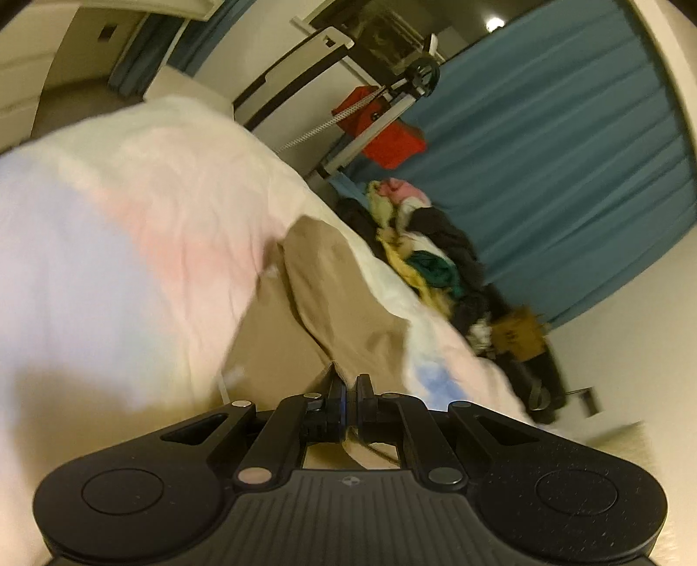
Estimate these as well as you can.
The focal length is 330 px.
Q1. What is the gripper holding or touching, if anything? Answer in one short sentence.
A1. The gripper is pinching a piece of tan cloth.

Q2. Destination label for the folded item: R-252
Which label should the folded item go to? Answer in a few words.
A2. R-252

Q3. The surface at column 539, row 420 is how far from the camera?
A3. The camera is 135 cm from the surface at column 539, row 420.

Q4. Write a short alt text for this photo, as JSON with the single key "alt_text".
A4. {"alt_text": "A black gripper over a pastel-coloured bed with cloth on it, in a room with blue curtains"}

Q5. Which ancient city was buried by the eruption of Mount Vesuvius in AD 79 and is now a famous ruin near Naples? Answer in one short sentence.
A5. The city was Pompeii.

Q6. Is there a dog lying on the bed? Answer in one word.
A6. No

